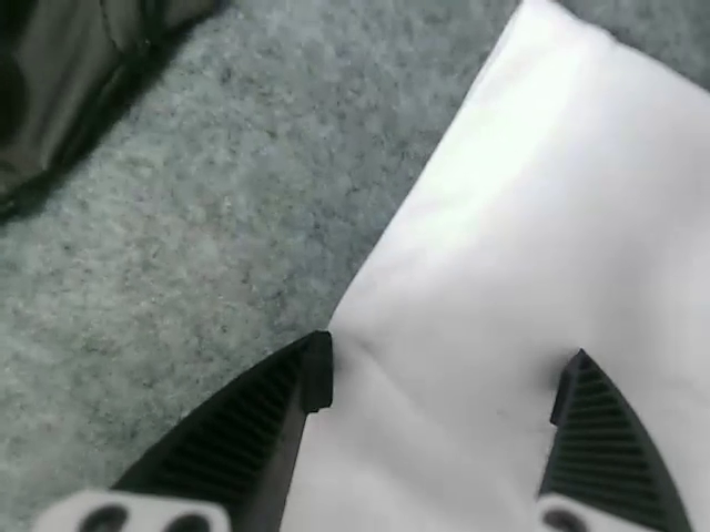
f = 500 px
Could you tell me how far apart the point at (394, 75) and the point at (124, 188) really are? -> About 7.2 centimeters.
Estimate the camera's range to the point at (394, 75). -> About 11.6 centimeters.
Would you say the point at (205, 438) sits under 4 centimeters away from the camera? -> No.
Range to the point at (227, 242)? -> About 12.4 centimeters.
Work out how far the point at (80, 214) is from the camera's viewpoint. -> About 12.8 centimeters.
From the camera, how far is the point at (124, 188)? -> About 12.5 centimeters.
Q: distance between the point at (40, 212) and the point at (198, 366)? -> About 5.6 centimeters.
If I drew a straight line from the point at (227, 242) to the point at (80, 214), how long would it be? -> About 3.9 centimeters.
